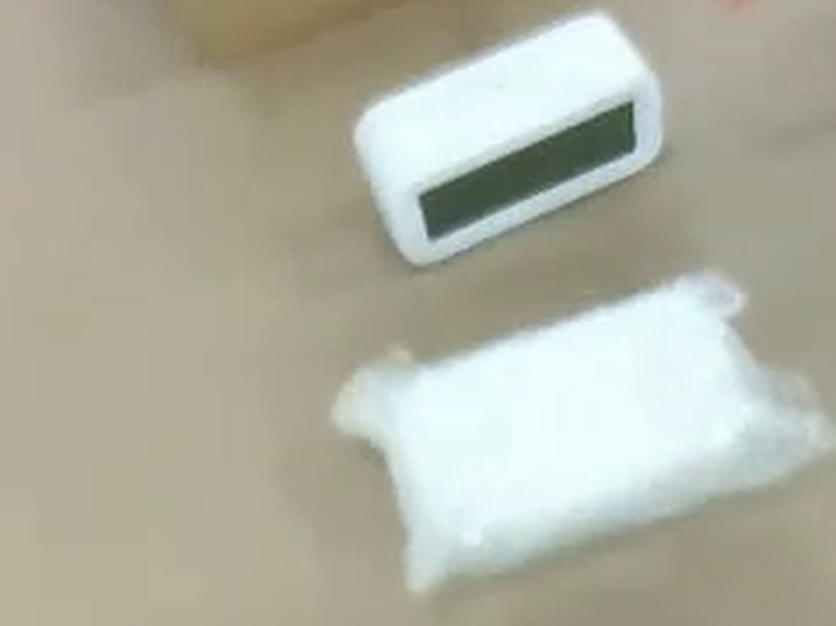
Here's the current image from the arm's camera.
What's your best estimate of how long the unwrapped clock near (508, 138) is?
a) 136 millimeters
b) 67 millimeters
a

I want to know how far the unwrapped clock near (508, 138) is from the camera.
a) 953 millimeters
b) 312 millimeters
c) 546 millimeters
c

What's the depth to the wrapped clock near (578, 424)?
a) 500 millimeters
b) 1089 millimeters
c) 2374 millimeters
a

